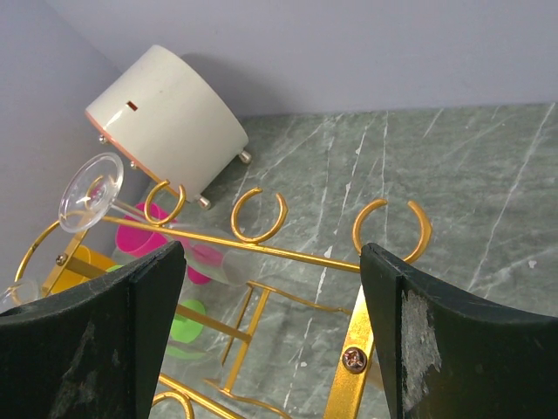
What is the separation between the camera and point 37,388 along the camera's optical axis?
0.060 meters

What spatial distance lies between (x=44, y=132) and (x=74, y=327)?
2.461 feet

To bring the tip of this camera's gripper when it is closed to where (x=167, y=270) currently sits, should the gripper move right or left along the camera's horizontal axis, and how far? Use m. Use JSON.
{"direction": "left", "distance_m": 0.040}

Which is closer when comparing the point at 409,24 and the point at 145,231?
the point at 409,24

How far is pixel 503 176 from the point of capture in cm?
47.4

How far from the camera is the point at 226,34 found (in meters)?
0.586

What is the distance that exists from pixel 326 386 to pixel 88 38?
0.796 meters

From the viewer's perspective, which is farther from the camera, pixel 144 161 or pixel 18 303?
pixel 144 161

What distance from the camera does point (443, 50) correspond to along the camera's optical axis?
1.582 feet

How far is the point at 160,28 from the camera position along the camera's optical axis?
2.041ft

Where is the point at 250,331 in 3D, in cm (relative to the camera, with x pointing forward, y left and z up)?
(52.0, 5.3, -18.9)

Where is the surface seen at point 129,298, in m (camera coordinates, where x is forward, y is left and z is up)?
(0.093, 0.043, -0.025)

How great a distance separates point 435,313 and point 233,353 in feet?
1.647

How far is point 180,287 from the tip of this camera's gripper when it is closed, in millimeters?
44

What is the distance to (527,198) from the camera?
448 mm

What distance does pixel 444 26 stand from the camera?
1.481 feet

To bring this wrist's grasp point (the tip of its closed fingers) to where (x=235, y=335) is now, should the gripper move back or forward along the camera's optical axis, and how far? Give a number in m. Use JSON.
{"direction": "forward", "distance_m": 0.328}

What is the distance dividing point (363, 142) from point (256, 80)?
0.242 m

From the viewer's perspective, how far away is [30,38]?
0.628m

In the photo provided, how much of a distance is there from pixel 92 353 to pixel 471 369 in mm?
78

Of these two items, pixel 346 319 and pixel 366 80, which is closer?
pixel 346 319

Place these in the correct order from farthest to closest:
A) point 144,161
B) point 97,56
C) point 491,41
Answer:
point 97,56
point 144,161
point 491,41

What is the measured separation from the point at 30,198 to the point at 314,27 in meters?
0.606

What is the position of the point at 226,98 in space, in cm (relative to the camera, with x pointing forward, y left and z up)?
(74.9, 13.0, 23.8)

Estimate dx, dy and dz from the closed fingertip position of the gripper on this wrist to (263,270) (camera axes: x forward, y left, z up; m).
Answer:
(0.422, 0.033, -0.088)

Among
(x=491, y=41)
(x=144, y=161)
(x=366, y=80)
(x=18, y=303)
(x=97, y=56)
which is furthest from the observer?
(x=97, y=56)

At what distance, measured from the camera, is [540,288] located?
1.299 ft
